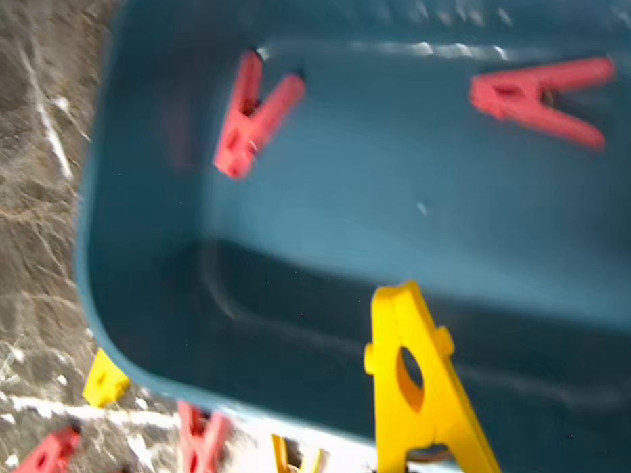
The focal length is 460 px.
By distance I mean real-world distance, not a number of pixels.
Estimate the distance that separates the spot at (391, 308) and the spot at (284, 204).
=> About 0.153 m apart.
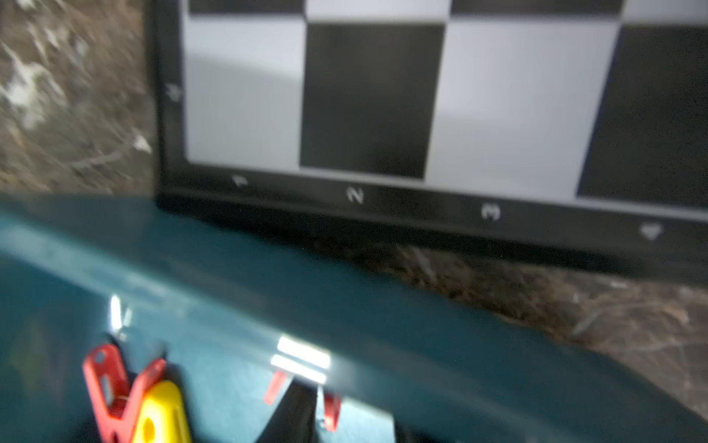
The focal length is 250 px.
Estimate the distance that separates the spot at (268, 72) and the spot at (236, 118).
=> About 0.014 m apart.
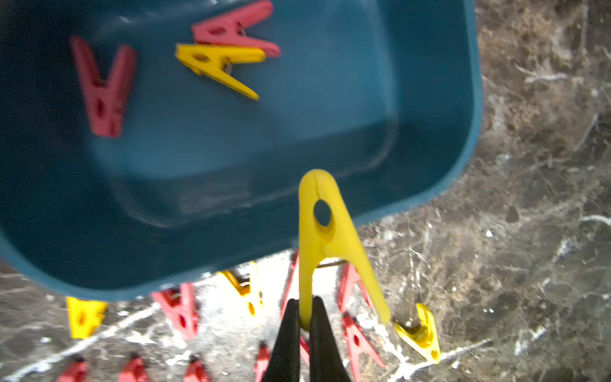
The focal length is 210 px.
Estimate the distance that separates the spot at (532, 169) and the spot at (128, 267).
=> About 0.341 m apart.
